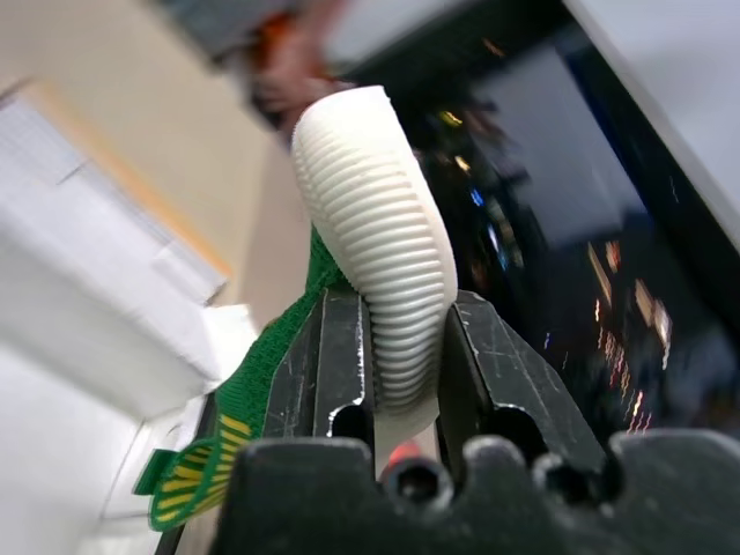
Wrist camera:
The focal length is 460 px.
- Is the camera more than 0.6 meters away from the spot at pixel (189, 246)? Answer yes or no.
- No
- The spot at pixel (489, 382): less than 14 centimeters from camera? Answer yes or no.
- Yes
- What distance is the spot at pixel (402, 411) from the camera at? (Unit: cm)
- 8.6 centimeters
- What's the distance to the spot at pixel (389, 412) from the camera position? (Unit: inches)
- 3.4 inches
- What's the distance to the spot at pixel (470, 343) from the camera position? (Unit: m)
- 0.071 meters
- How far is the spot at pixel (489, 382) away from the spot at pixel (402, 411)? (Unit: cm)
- 2.6 centimeters
